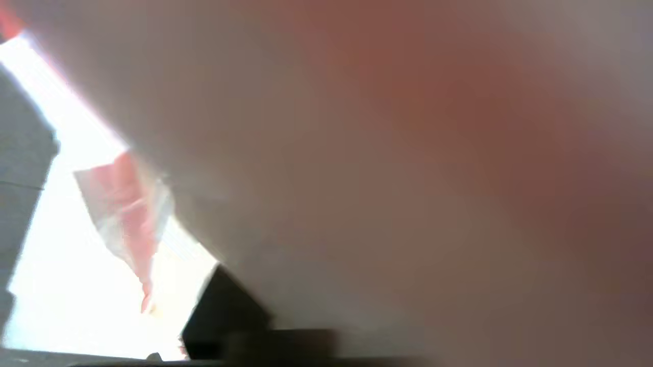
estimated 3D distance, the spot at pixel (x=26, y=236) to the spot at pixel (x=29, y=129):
5.4 in
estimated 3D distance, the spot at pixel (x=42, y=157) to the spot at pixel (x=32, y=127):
1.3 in
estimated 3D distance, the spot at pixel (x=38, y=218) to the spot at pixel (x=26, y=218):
0.5 in
